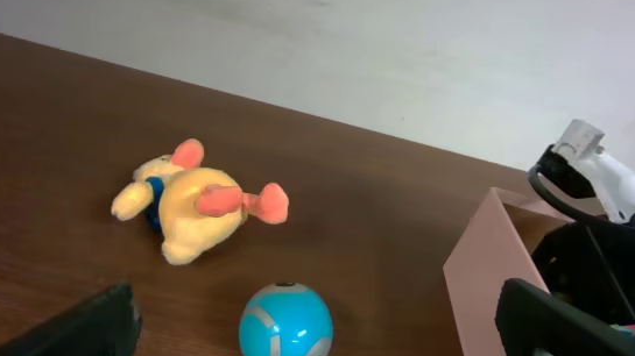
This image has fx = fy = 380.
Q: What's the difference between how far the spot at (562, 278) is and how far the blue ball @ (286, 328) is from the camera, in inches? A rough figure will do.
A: 2 inches
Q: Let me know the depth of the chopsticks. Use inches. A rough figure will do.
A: I don't see the chopsticks anywhere in the frame.
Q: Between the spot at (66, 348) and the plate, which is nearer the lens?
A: I can't find the plate in this picture.
